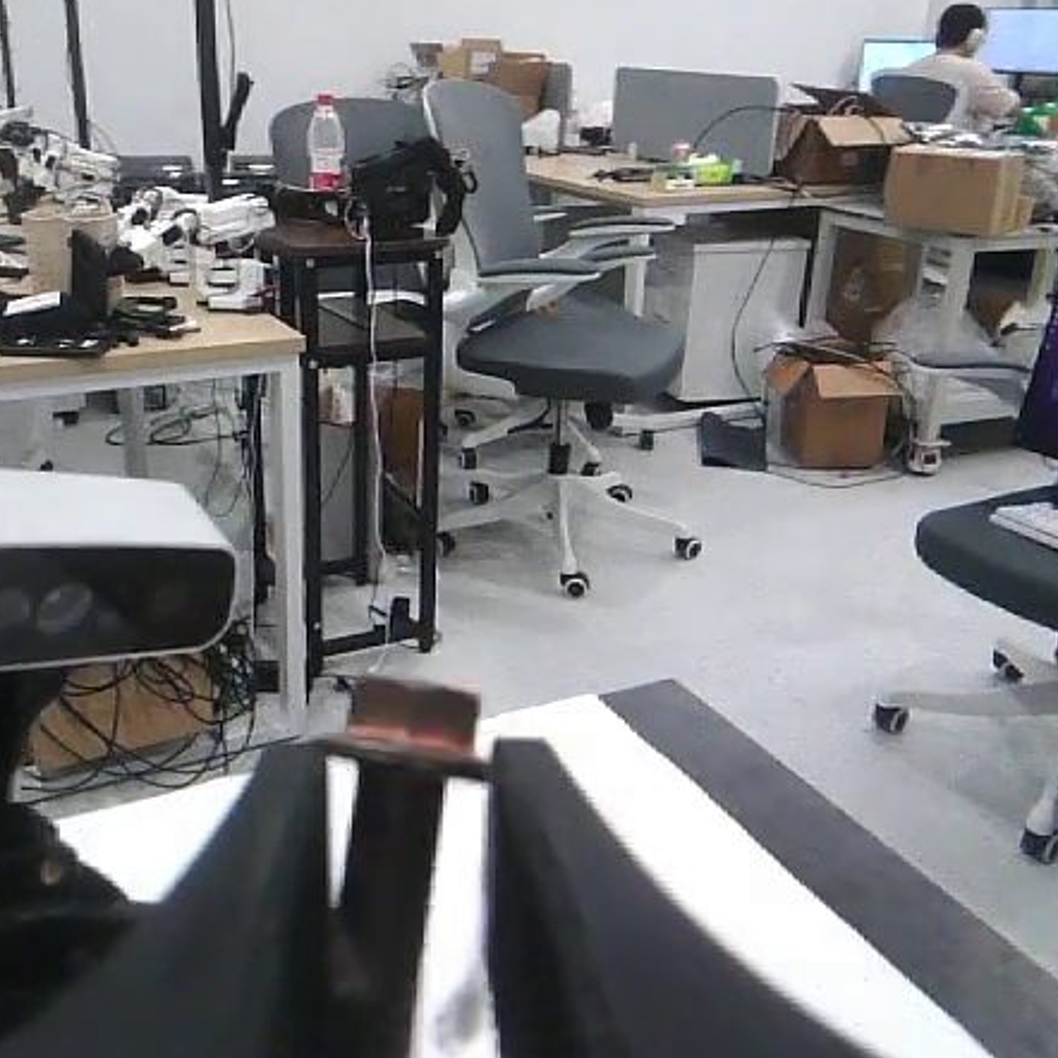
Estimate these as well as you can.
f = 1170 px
Verify: width of the box at pixel (944, 190) > 0.1 metres?

Yep

